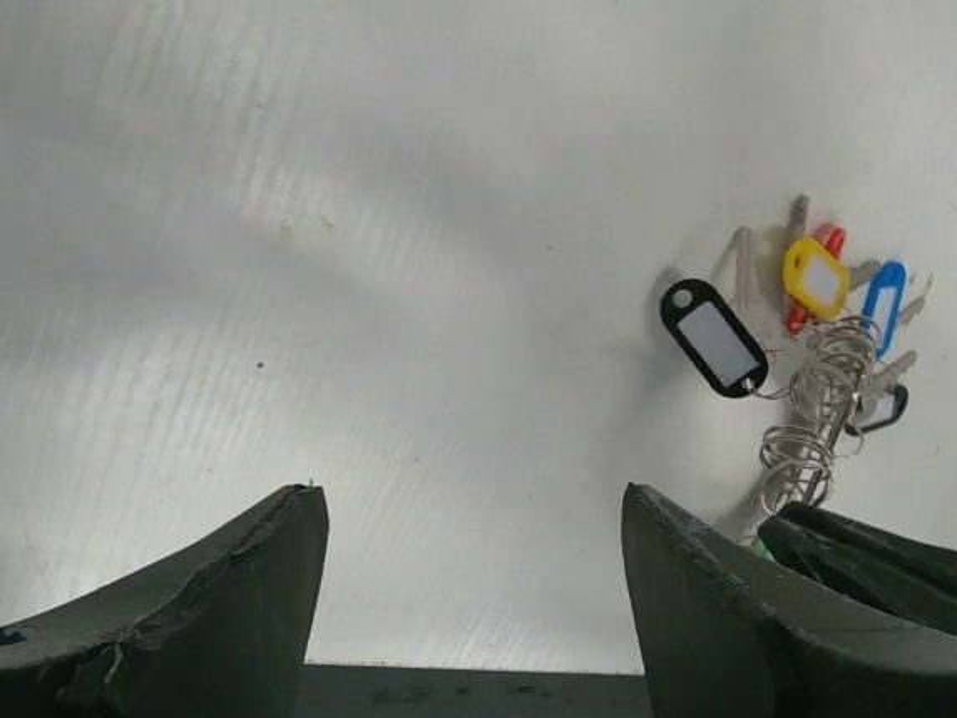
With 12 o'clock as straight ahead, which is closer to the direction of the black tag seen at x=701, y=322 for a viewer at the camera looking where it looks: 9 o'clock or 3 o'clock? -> 3 o'clock.
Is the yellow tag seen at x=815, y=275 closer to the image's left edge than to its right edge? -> No.
